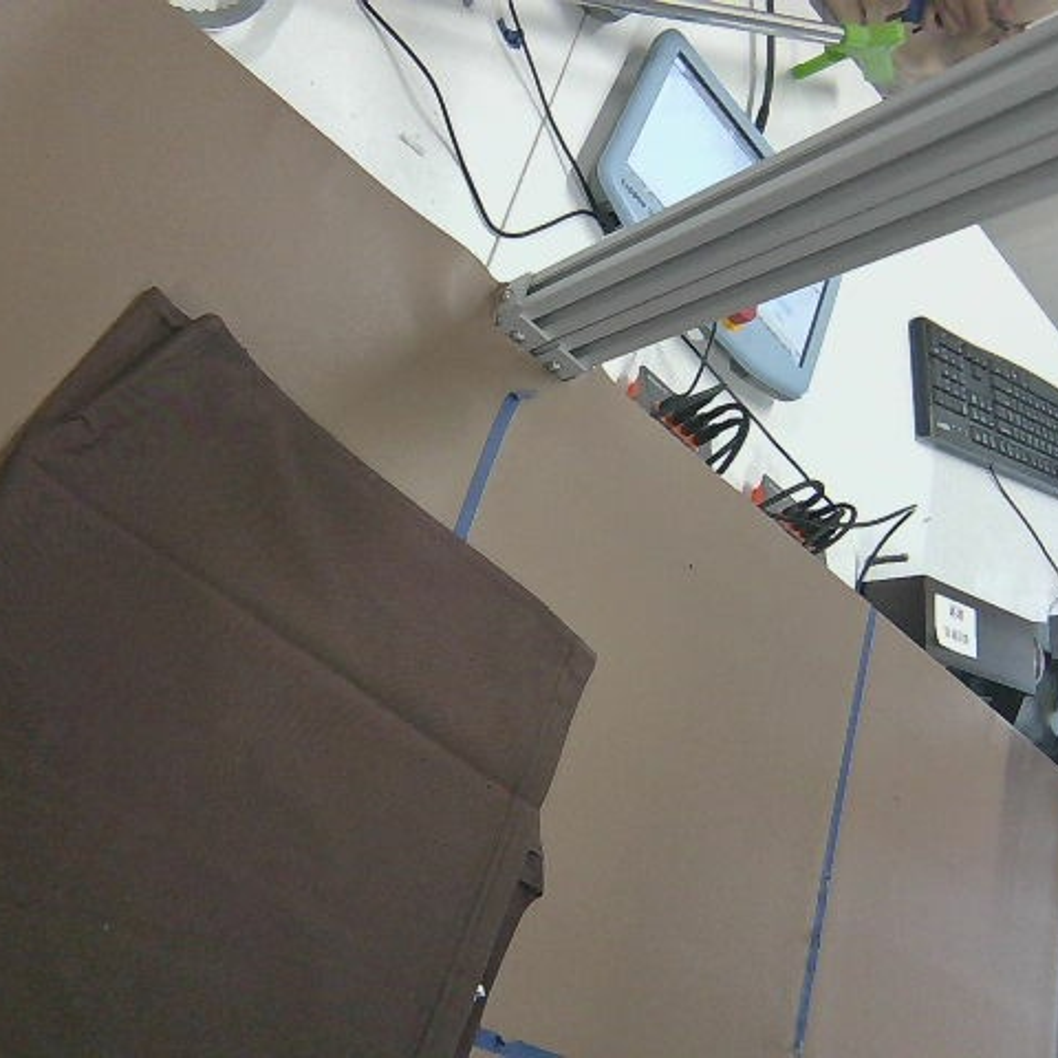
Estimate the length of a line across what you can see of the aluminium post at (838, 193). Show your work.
Actual size ≈ 6.4 cm
Endpoints: (816, 134), (865, 264)
Apparent size = √((865 − 816)² + (264 − 134)²) = 139 px
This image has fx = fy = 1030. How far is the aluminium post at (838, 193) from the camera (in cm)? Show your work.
Depth = focal length × actual size / apparent size = 1030 × 6.4 / 139 = 47.4 cm
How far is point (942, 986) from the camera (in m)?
0.828
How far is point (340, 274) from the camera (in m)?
0.559
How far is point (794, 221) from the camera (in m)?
0.480
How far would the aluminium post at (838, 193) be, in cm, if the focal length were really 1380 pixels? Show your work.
Depth = focal length × actual size / apparent size = 1380 × 6.4 / 139 = 63.5 cm
